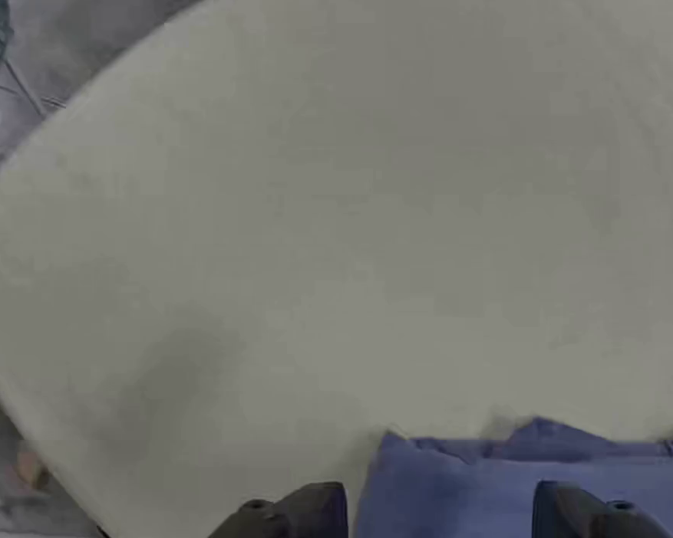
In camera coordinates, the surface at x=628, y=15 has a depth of 0.42 m.
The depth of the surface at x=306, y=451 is 0.23 m.
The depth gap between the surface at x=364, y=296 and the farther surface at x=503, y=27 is 0.12 m.
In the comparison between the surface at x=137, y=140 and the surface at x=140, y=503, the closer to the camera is the surface at x=140, y=503.
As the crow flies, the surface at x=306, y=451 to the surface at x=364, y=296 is 0.10 m.
